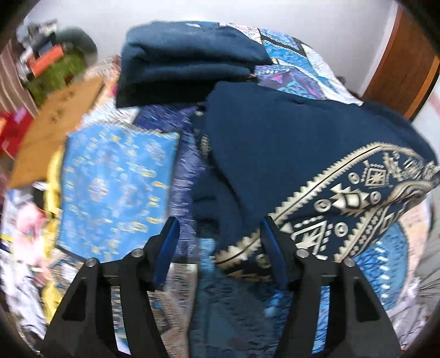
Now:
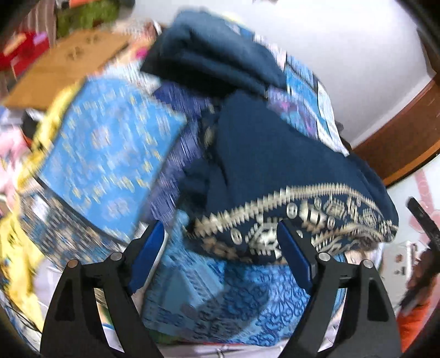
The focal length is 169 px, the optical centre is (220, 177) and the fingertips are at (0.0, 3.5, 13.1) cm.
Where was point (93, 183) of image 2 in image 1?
[106, 237]
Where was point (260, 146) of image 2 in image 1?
[261, 133]
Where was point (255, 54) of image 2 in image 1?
[221, 38]
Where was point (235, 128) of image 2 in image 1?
[225, 122]
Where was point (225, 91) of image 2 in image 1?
[208, 89]
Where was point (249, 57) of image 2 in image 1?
[216, 44]
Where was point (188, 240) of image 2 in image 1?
[220, 269]
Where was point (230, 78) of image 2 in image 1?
[205, 73]
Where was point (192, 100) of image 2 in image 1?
[180, 113]
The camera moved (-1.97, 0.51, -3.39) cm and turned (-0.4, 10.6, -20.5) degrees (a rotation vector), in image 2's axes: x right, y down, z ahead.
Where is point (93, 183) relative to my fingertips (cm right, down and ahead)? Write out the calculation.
In image 1: (106, 237)
Lens distortion: too large to triangulate
Depth by eye ≈ 15.7 cm
Right of the camera ≈ -14.8 cm
Down from the camera ≈ 0.7 cm
Offset = (right, down, depth) - fingertips = (-14.8, 0.7, 15.7) - (0.0, 3.5, 13.1) = (-14.8, -2.8, 2.6) cm
Between the fingers? no
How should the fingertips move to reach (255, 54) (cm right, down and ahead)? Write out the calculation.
In image 1: (221, 38)
Lens distortion: too large to triangulate
Depth by eye ≈ 21.9 cm
Right of the camera ≈ 5.7 cm
Down from the camera ≈ -20.3 cm
Offset = (right, down, depth) - fingertips = (5.7, -20.3, 21.9) - (0.0, 3.5, 13.1) = (5.7, -23.8, 8.8) cm
Between the fingers? no
